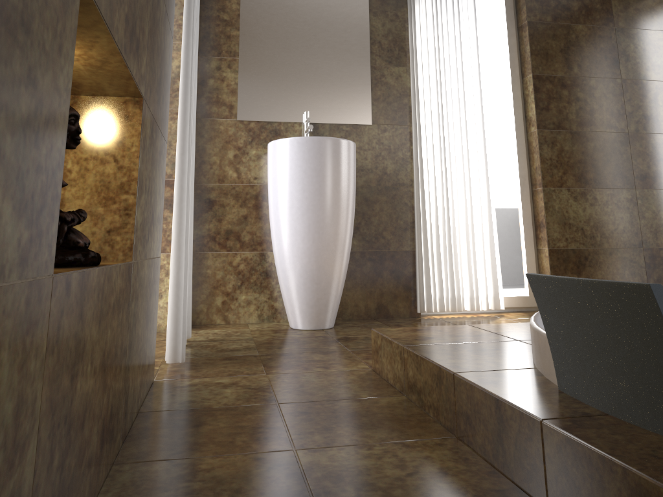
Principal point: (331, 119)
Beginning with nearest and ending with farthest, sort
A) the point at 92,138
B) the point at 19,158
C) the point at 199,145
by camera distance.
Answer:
the point at 19,158
the point at 92,138
the point at 199,145

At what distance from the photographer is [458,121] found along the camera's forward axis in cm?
331

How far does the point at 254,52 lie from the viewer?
10.5 feet

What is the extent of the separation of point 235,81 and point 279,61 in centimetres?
28

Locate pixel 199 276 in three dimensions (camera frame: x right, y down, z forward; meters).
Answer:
(-0.68, 0.81, 2.88)

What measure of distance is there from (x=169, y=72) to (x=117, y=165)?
25.6 inches

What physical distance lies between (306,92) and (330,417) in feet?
6.86

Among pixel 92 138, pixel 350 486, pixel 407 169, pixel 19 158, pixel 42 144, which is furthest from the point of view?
pixel 407 169

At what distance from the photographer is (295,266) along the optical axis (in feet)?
8.60

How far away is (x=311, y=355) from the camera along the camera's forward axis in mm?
2015

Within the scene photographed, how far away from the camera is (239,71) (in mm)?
3145

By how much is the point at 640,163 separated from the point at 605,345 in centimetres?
307

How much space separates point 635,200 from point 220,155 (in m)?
2.54

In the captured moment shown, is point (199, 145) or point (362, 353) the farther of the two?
point (199, 145)

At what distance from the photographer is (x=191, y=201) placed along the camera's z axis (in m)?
2.39

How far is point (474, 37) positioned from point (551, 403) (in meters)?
2.74

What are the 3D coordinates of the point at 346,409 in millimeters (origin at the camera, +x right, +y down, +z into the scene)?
(35, 698, 1350)

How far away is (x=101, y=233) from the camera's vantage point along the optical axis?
1.17 meters

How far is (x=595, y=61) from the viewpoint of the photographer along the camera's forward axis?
3.62 metres

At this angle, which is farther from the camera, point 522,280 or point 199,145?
point 522,280

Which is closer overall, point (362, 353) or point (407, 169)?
point (362, 353)

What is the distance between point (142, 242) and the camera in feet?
4.32

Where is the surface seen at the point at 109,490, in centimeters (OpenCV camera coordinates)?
(-36, 60, 91)
